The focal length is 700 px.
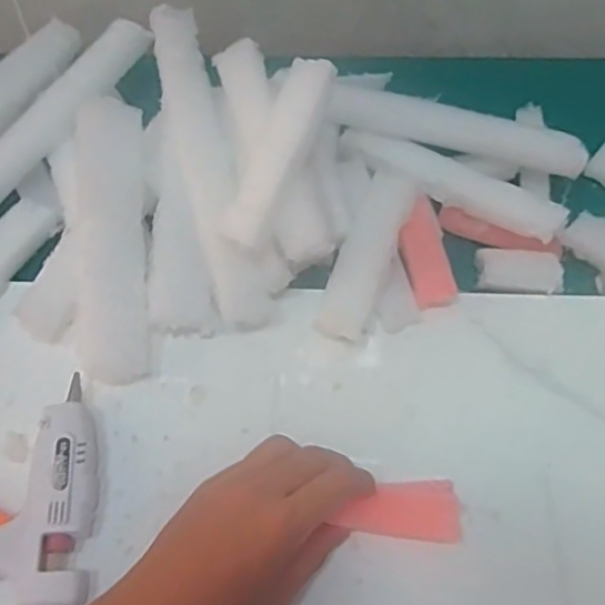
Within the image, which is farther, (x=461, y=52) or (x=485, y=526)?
(x=461, y=52)

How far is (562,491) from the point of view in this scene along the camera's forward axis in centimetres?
41.9

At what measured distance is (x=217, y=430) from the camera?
0.445m

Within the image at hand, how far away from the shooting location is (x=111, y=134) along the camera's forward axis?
0.492 meters

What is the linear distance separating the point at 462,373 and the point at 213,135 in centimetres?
24.2

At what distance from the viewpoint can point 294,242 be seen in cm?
45.5

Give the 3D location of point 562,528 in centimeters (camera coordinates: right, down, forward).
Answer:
(15.3, 13.3, 40.8)

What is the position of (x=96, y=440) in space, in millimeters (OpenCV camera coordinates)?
(-131, 87, 435)

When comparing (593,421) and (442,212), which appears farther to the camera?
(442,212)

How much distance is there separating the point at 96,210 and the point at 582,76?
476mm

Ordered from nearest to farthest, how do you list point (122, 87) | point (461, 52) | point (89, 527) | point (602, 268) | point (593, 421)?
point (89, 527)
point (593, 421)
point (602, 268)
point (122, 87)
point (461, 52)

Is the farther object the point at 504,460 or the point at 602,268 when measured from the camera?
the point at 602,268

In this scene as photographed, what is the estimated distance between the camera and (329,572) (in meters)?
0.396

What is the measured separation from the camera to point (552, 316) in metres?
0.492

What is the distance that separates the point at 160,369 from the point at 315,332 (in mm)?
109

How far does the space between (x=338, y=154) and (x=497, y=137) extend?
0.406 ft

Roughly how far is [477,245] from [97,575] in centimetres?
34.8

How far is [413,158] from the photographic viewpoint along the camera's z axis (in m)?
0.547

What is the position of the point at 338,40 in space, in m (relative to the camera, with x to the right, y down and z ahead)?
(0.034, -0.251, 0.676)

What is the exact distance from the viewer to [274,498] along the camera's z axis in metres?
0.347

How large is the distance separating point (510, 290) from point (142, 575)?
316mm

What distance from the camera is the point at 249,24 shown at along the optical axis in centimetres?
67.1

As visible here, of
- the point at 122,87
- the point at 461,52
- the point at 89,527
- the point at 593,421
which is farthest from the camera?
the point at 461,52
